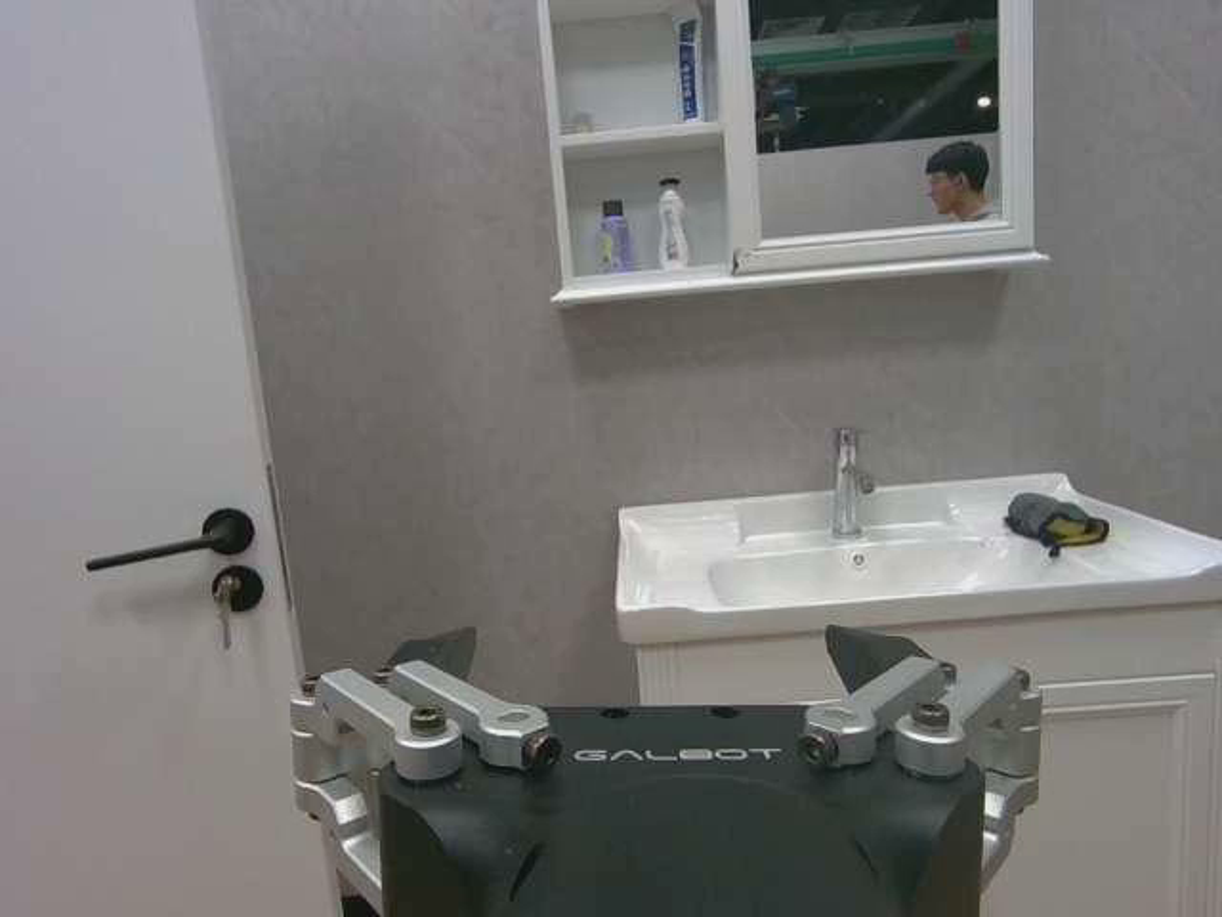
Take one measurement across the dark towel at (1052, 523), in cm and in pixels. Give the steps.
Real span ~ 13.2 cm
Edges: (1013, 502), (1088, 543)
Span in pixels = sqrt((1088 - 1013)**2 + (543 - 502)**2) = 85 px
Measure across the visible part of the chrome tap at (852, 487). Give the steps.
Real span ~ 18.7 cm
Edges: (851, 538), (855, 431)
Span in pixels = sqrt((855 - 851)**2 + (538 - 431)**2) = 107 px
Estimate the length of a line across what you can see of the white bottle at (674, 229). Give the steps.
Real span ~ 14.7 cm
Edges: (674, 178), (674, 268)
Span in pixels = 268 - 178 = 90 px
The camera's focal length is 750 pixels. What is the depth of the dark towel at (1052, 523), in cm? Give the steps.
Distance = focal length * real span / span in pixels = 750 * 13.2 / 85 = 116.5 cm
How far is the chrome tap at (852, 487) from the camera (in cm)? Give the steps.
Distance = focal length * real span / span in pixels = 750 * 18.7 / 107 = 131.1 cm
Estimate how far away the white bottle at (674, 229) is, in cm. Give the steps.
Distance = focal length * real span / span in pixels = 750 * 14.7 / 90 = 122.5 cm
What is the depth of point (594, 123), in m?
1.261
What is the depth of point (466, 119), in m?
1.281
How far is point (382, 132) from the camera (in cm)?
128.8
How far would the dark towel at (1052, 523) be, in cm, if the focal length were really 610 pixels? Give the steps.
Distance = focal length * real span / span in pixels = 610 * 13.2 / 85 = 94.7 cm
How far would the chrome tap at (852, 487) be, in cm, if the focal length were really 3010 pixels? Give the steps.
Distance = focal length * real span / span in pixels = 3010 * 18.7 / 107 = 526.0 cm
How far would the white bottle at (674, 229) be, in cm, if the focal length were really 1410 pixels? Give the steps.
Distance = focal length * real span / span in pixels = 1410 * 14.7 / 90 = 230.3 cm
